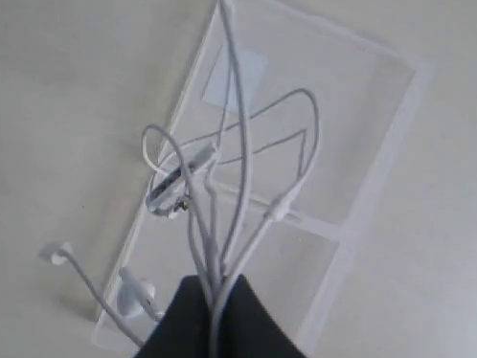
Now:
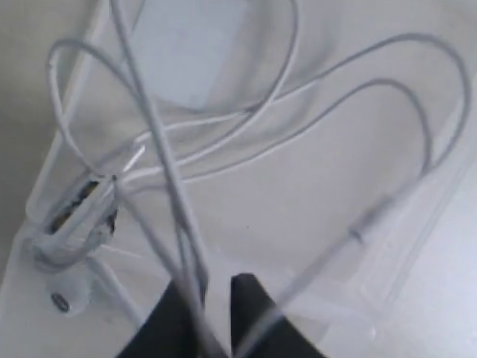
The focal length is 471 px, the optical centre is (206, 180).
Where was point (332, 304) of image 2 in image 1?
[337, 244]
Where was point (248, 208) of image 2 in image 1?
[278, 176]
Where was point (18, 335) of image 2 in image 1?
[146, 251]
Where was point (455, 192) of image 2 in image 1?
[410, 170]
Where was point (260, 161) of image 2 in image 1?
[283, 148]
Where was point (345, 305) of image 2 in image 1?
[345, 246]
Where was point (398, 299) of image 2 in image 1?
[383, 243]
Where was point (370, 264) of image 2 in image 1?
[359, 217]
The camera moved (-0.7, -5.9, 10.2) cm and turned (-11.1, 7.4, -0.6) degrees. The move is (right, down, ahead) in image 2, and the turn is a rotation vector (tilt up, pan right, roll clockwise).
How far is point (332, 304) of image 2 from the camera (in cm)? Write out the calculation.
Match in image 1: (337, 244)
Lens distortion: small
With the camera's turn undone = (337, 244) rotated by (11.1, -7.4, 0.6) degrees = (272, 153)
Disparity in y = 153 − 304 = -151 px
Pixels from centre = 153 − 180 = -27 px
Depth = (focal length × move down − pixels from centre × move ahead) / disparity = (471 × (-5.9) − (-27) × 10.2) / (-151) = (-2778.9 − (-275.4)) / (-151) = -2503.5 / (-151) = 16.6 cm
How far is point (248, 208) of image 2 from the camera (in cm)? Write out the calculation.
Match in image 1: (278, 176)
Lens distortion: small
With the camera's turn undone = (278, 176) rotated by (11.1, -7.4, 0.6) degrees = (218, 84)
Disparity in y = 84 − 208 = -124 px
Pixels from centre = 84 − 180 = -96 px
Depth = (focal length × move down − pixels from centre × move ahead) / disparity = (471 × (-5.9) − (-96) × 10.2) / (-124) = (-2778.9 − (-979.2)) / (-124) = -1799.7 / (-124) = 14.5 cm
